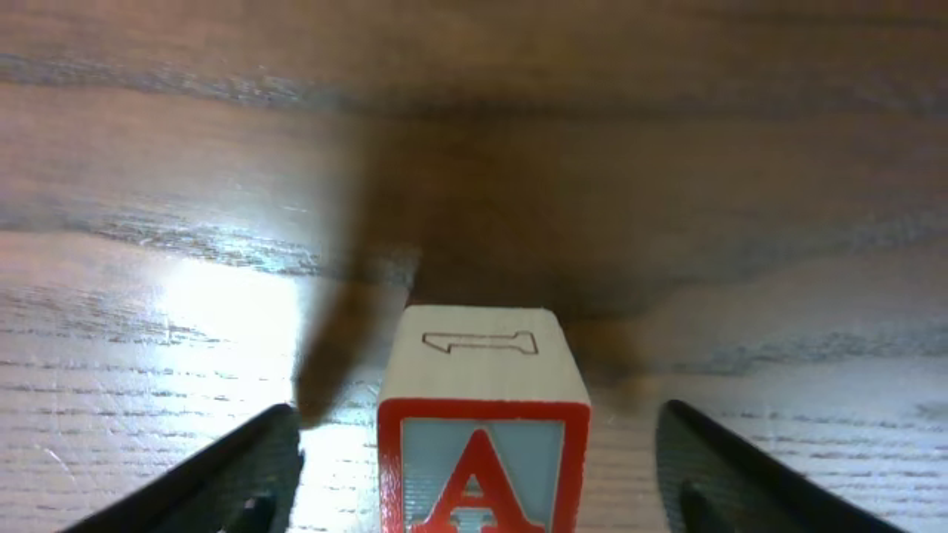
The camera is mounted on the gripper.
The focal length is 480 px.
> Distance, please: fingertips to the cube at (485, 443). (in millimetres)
31 mm.
